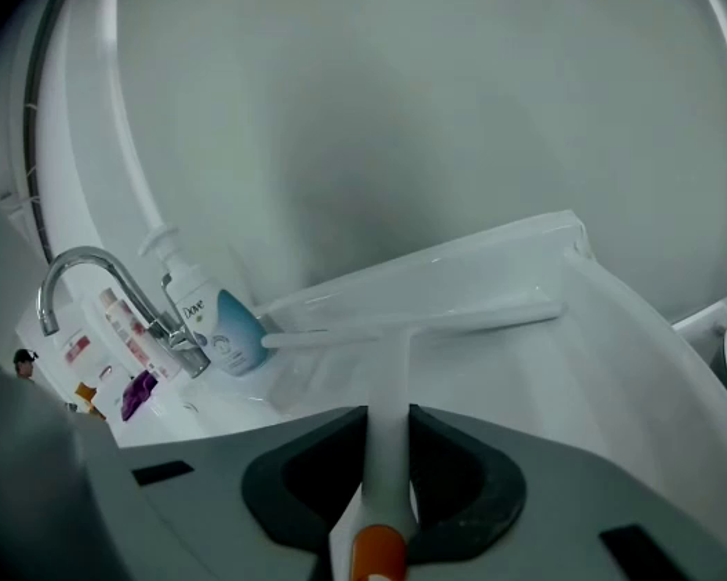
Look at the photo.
Which sits closer to the camera, the surface at (477, 162) or the surface at (222, 174), in this frame?
Options: the surface at (477, 162) | the surface at (222, 174)
=> the surface at (477, 162)
How far does the camera sit from the surface at (382, 196)?
Options: 23.2 inches | 11.5 inches | 5.7 inches
=> 11.5 inches
What's the depth to the surface at (334, 175)?
Options: 1.7 inches | 11.6 inches | 6.1 inches | 3.2 inches
=> 11.6 inches
What depth would a depth sensor at the camera report for the surface at (344, 181)?
Options: 20.9 inches | 37.5 inches | 11.6 inches | 6.5 inches
=> 11.6 inches
Need the farther of the surface at (413, 129) and the surface at (277, 177) from the camera.
Options: the surface at (277, 177) | the surface at (413, 129)
=> the surface at (277, 177)
